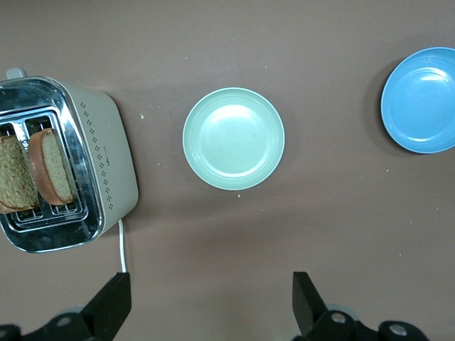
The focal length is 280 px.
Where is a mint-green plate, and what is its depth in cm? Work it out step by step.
Position in the image: (233, 139)
Edge pixels: (233, 87), (233, 190)
Size in the image = 190 - 87 = 103 px
Actual size: about 20.0 cm
Depth = focal length * actual size / size in the image = 280 * 20.0 / 103 = 54.4 cm
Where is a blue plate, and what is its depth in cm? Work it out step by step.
Position in the image: (420, 99)
Edge pixels: (417, 52), (417, 153)
Size in the image = 153 - 52 = 101 px
Actual size: about 19.1 cm
Depth = focal length * actual size / size in the image = 280 * 19.1 / 101 = 53.0 cm
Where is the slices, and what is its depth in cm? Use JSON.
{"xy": [50, 167], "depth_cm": 35.7}
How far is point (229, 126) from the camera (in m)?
0.548
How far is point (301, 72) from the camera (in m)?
0.537
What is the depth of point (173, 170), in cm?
57.0
